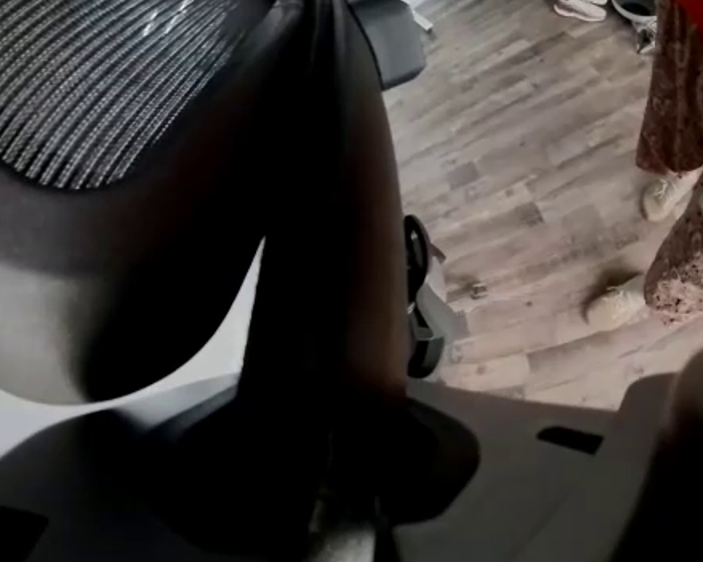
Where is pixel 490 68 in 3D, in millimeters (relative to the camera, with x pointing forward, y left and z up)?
(973, -820, 1110)

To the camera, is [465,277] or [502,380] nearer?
[502,380]

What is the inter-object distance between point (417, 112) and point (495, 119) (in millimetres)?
471

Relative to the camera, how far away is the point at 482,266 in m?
0.909

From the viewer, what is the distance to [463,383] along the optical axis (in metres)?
0.869

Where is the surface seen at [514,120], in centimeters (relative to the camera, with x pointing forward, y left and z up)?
(88.7, -77.3, 68.8)

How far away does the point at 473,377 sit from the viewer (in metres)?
0.854

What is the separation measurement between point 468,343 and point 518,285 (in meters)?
0.273

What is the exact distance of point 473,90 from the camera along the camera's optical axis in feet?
3.365

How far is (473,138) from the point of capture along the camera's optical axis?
100.4 centimetres

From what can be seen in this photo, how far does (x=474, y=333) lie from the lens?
0.883 meters

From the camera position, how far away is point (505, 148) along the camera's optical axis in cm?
90.7

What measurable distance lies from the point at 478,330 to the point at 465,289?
16.4 centimetres

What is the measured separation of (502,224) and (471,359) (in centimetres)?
51.9

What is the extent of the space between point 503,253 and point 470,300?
0.705 feet

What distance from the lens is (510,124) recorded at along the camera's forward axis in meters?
0.902

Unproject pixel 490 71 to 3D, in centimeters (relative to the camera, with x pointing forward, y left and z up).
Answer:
(97.3, -81.1, 108.3)

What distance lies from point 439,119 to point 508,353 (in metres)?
1.156

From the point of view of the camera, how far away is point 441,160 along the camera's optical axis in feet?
3.584
